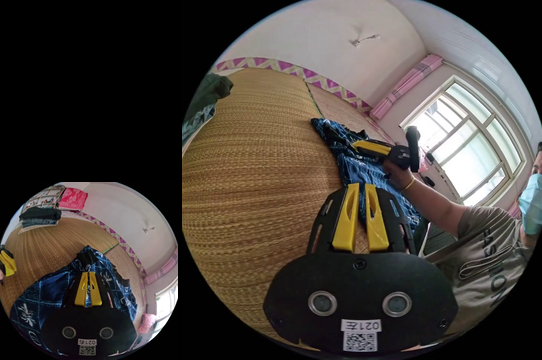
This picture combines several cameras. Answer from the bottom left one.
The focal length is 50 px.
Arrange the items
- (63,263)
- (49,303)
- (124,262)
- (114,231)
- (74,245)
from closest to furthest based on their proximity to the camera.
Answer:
(49,303), (63,263), (74,245), (124,262), (114,231)

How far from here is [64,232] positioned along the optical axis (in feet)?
1.508

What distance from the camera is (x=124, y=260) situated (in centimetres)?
96.2

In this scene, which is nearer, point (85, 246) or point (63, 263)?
point (63, 263)

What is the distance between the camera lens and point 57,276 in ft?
0.879

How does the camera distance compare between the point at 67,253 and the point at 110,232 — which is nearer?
the point at 67,253

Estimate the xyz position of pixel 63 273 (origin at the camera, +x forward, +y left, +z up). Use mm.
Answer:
(289, 159, -5)

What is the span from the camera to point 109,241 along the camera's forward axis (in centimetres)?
97.3

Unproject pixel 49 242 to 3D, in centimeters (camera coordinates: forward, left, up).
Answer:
(32.8, 34.3, 25.8)

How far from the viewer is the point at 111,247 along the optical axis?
33.71 inches

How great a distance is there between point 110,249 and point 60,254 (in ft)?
2.570

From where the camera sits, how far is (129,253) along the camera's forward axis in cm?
144.1

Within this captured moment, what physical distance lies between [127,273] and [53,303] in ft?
3.394

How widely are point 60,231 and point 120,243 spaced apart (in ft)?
5.842

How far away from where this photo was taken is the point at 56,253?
0.325 metres

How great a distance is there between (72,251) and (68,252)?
0.033 meters

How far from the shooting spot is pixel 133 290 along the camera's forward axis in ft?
2.190

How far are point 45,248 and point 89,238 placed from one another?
0.546 meters

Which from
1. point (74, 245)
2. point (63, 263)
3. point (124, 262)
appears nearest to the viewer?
point (63, 263)

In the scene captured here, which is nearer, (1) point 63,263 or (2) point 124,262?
(1) point 63,263

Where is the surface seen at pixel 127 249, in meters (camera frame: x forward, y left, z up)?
(1.419, -1.284, 0.787)

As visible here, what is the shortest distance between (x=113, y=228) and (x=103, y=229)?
339 mm

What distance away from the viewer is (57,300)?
22.2 cm
